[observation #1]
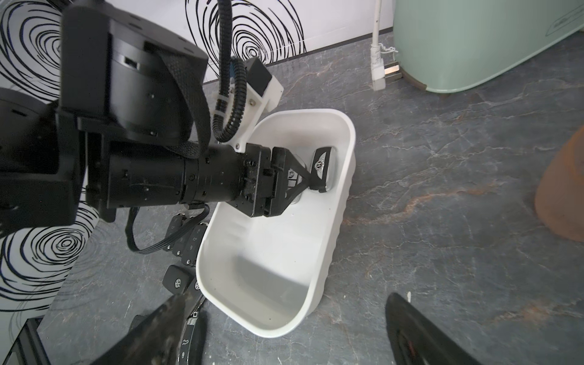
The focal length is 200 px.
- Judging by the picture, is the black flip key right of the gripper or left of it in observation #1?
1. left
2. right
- 1
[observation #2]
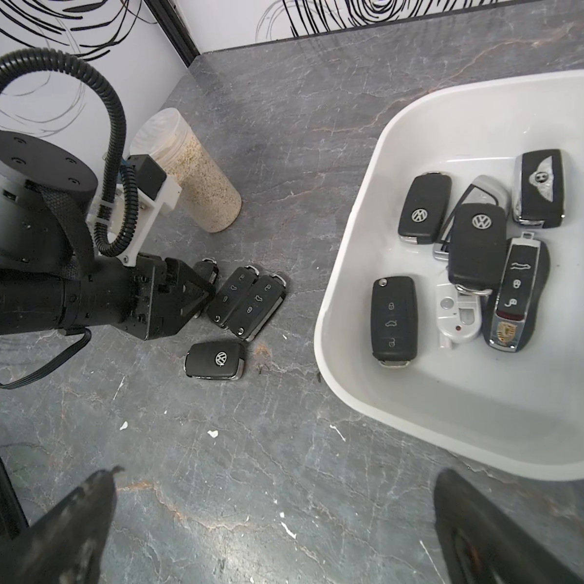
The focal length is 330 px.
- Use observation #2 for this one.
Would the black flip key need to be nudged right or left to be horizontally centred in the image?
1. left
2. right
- 1
